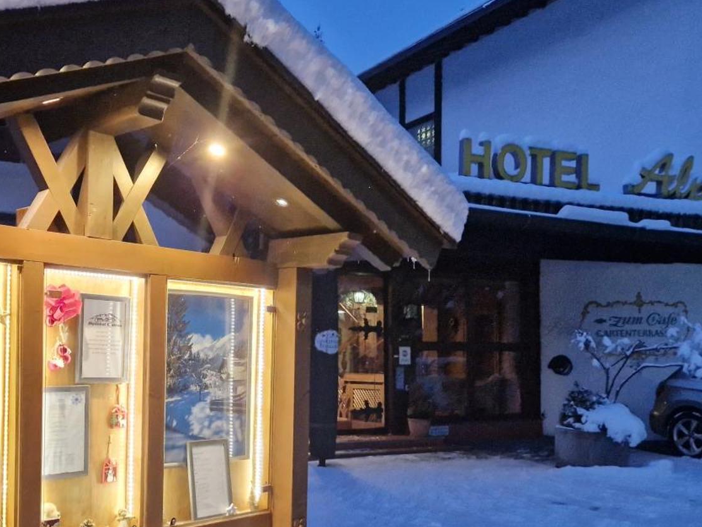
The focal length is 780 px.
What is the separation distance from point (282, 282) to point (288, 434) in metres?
0.83

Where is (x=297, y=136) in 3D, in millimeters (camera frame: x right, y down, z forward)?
(-247, -566, 3567)

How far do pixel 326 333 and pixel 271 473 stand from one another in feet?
20.0

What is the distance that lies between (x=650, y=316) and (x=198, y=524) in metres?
12.6

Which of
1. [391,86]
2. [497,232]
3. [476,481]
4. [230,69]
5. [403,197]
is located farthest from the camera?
[391,86]

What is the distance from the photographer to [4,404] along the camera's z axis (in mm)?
3094

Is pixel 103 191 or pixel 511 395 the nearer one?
pixel 103 191

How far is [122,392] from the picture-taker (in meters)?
3.67

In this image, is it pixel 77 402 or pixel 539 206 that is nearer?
pixel 77 402

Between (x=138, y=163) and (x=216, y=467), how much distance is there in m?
1.60

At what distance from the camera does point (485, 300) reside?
14453 millimetres

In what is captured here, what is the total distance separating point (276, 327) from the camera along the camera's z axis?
14.1 feet

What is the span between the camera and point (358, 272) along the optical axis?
42.5 ft

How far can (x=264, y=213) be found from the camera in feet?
13.7

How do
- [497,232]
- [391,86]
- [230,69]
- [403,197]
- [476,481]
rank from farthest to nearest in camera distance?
[391,86] > [497,232] > [476,481] > [403,197] > [230,69]

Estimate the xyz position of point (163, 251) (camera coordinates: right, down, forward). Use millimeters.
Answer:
(-888, -57, 3636)

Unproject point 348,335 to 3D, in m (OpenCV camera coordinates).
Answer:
(-0.06, 1.25, 13.56)

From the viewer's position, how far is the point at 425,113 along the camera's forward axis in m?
23.8

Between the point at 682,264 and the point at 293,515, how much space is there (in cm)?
1290

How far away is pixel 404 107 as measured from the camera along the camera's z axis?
24.5 meters

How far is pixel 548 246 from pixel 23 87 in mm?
11840

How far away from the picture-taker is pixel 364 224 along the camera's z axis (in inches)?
159

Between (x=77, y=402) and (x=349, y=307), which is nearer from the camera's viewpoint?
(x=77, y=402)
